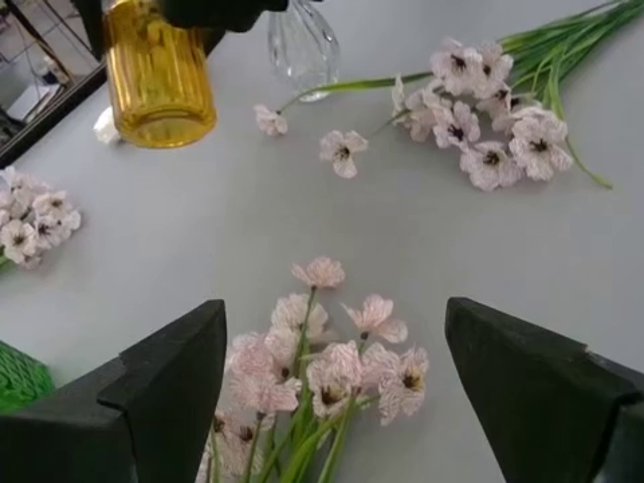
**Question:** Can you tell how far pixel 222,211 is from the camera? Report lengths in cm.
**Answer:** 33.5 centimeters

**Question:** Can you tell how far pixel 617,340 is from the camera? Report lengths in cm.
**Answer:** 19.7 centimeters

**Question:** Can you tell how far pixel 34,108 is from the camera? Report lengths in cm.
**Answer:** 256.8 centimeters

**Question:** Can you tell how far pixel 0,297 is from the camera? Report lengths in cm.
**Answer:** 35.6 centimeters

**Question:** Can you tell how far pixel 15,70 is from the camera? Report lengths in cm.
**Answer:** 316.1 centimeters

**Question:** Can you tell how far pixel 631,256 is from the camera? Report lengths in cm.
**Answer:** 21.9 centimeters

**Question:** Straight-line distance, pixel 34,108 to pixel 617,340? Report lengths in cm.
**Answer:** 317.0 centimeters

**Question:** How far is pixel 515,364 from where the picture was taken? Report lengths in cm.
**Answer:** 8.0 centimeters

